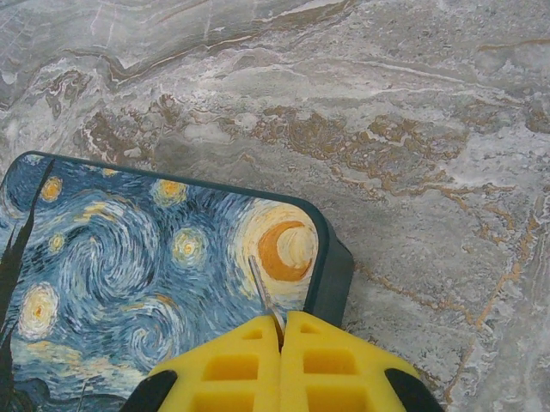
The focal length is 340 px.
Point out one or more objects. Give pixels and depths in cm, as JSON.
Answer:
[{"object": "thin silver key", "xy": [262, 296], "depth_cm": 10.7}]

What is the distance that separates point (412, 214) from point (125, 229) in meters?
0.135

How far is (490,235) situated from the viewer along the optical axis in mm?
155

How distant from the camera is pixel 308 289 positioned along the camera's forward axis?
104mm

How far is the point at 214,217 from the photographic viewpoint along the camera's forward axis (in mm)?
121

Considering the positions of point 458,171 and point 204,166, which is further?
point 204,166

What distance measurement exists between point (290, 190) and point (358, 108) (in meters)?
0.063

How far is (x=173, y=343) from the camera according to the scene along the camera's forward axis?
11.6 centimetres

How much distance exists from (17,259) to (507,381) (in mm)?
220

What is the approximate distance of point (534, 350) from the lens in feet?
0.455

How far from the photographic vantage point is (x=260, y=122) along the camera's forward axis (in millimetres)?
218

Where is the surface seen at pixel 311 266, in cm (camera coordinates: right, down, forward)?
(1.1, 1.9, 10.5)

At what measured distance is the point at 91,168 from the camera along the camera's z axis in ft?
0.492

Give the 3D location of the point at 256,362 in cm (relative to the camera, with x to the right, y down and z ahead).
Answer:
(-0.4, 3.3, 7.0)

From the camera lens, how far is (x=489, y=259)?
153mm

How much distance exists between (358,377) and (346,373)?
11 mm

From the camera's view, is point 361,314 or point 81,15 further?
point 81,15
